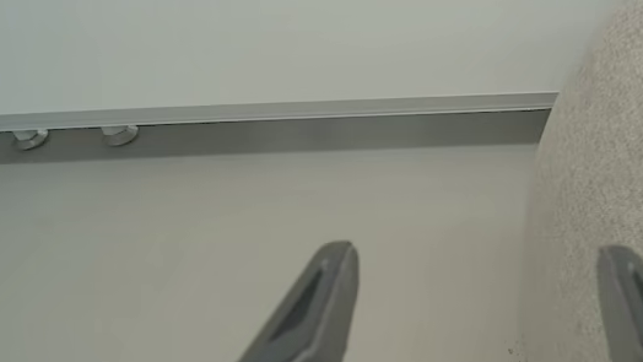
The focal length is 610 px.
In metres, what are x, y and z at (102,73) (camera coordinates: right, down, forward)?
(-0.207, -0.103, 0.661)

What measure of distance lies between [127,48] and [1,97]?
162 mm

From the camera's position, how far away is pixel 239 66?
63.1 cm

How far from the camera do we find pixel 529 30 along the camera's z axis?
1.790ft

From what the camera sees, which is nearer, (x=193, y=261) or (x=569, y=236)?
(x=569, y=236)

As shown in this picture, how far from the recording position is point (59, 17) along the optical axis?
2.060 feet

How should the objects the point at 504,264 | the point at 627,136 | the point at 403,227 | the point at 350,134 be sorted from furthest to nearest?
the point at 350,134 > the point at 403,227 > the point at 504,264 > the point at 627,136

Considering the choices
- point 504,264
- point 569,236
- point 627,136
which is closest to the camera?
point 627,136

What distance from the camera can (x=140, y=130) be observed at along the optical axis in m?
0.815

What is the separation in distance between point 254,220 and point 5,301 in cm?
24.5

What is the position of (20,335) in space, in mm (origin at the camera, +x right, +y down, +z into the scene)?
(-271, 143, 601)

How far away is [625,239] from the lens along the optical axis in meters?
0.170

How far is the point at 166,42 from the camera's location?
0.627 m

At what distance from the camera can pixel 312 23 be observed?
585 mm

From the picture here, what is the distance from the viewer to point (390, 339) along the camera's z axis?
0.514m

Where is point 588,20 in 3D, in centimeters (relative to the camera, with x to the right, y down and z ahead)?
(24.1, -14.9, 52.9)

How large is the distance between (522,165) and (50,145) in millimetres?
571

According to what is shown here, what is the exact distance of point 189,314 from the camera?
58.0cm

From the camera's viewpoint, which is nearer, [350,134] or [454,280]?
[454,280]

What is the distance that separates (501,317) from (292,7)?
0.334 m

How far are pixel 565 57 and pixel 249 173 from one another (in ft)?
1.197

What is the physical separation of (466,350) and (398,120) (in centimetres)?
33.8

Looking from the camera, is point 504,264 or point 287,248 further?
point 287,248
